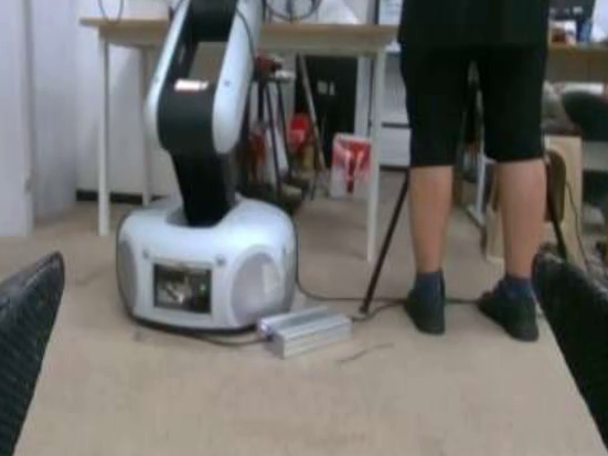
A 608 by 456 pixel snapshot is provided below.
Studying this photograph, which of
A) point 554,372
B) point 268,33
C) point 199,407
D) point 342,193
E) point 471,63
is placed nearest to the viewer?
point 199,407

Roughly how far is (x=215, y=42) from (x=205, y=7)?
79 mm

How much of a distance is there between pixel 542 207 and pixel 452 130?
0.285 m

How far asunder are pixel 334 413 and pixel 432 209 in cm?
57.8

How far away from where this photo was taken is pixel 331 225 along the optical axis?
8.097ft

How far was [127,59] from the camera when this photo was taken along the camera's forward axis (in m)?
2.388

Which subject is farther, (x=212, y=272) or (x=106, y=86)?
(x=106, y=86)

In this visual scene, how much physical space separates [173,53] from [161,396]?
68.6 cm

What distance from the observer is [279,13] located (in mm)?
1917

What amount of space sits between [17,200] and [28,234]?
0.356 ft

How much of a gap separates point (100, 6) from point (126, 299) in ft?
4.316

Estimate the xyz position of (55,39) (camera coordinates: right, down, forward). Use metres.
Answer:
(-1.051, -0.601, 2.203)

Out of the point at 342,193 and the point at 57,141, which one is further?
the point at 342,193

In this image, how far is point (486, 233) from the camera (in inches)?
88.79

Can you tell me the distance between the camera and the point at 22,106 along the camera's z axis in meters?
1.915

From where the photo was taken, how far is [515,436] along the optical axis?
3.574 feet

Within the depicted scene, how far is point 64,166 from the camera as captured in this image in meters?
2.336

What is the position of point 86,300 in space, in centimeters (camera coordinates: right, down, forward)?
(-63.4, 16.0, 151.7)

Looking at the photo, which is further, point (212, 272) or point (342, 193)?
point (342, 193)

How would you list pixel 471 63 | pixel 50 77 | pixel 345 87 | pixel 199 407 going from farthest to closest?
pixel 345 87
pixel 50 77
pixel 471 63
pixel 199 407

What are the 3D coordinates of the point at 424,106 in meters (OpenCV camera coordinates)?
(0.316, -0.242, 1.483)

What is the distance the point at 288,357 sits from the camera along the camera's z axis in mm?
1315

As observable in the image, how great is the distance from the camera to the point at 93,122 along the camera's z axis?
242.0 cm
